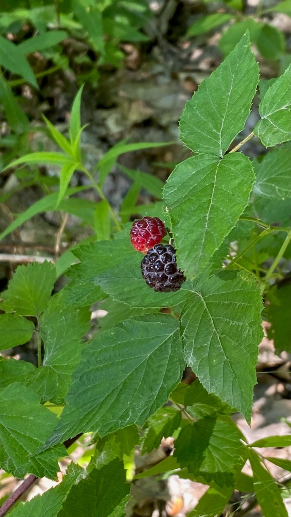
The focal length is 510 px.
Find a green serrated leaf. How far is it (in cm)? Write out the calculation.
Location: (224, 336)
Edges: (219, 275), (231, 406)
Size in pixels = √((231 - 219)² + (406 - 275)²) = 132 px
Real size ≈ 3.1 cm
Depth = focal length · real size / size in pixels = 510 · 3.1 / 132 = 12.0 cm
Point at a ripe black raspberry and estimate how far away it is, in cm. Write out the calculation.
Location: (161, 269)
Edges: (154, 246), (169, 291)
Size in pixels = √((169 - 154)² + (291 - 246)²) = 47 px
Real size ≈ 1.2 cm
Depth = focal length · real size / size in pixels = 510 · 1.2 / 47 = 13.0 cm
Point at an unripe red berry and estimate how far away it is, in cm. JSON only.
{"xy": [147, 233], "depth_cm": 13.2}
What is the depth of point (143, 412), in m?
0.122
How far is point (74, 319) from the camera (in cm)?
15.5
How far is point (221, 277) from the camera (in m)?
0.127
